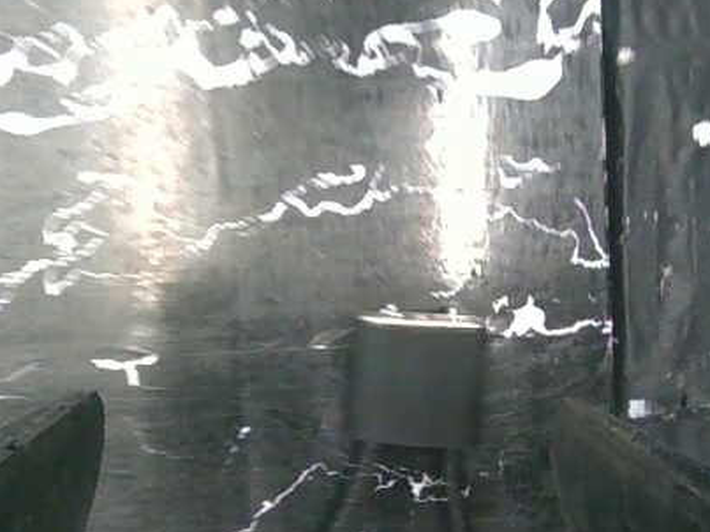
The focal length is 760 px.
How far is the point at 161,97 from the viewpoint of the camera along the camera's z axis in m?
0.200

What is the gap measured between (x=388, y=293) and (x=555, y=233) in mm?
48

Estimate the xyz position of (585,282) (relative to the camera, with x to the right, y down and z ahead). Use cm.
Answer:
(6.2, 0.5, 20.8)

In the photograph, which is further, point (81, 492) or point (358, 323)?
point (358, 323)

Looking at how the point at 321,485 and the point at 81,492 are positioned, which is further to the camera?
the point at 321,485

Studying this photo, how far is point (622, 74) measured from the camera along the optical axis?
0.691 feet

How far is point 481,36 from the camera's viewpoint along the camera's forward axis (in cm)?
20.5

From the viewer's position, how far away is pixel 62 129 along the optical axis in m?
0.199

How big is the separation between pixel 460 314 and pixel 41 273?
4.41 inches

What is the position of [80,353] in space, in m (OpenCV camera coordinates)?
(-0.073, 0.023, 0.200)

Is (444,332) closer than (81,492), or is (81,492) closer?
(81,492)

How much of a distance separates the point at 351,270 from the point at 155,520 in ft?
0.284

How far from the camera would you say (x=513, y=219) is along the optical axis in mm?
207

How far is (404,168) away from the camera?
20.5 cm

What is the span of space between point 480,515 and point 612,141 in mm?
108

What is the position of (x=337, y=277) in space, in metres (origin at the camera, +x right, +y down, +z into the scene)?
(-0.005, 0.003, 0.204)

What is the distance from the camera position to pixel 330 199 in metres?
0.204

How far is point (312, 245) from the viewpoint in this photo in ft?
0.668

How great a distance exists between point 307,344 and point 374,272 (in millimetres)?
26

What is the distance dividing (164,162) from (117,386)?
6.1 cm

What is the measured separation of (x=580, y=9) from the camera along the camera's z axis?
0.678 feet
